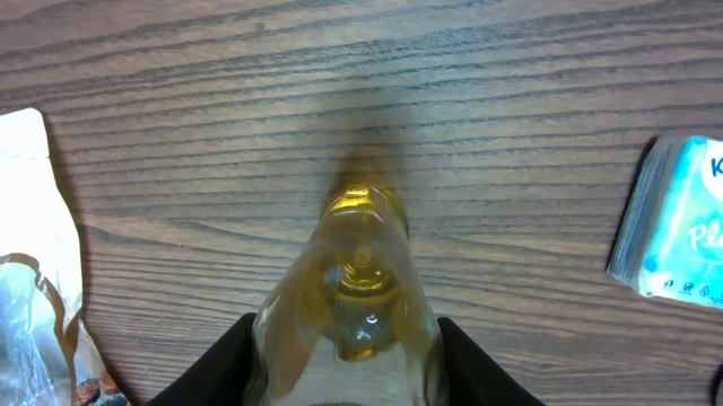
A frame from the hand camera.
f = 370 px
In the real scene, pixel (258, 78) and pixel (696, 103) are separated by 8.5 inches, point to point.
Pixel (119, 320) sits 8.5 inches from the camera.
Pixel (244, 181) sits 7.7 inches from the camera.
From the viewpoint of this photo, pixel (258, 78) is 7.3 inches away.
In the real scene, pixel (215, 100) and pixel (244, 181) are separated by 1.7 inches, point to point.
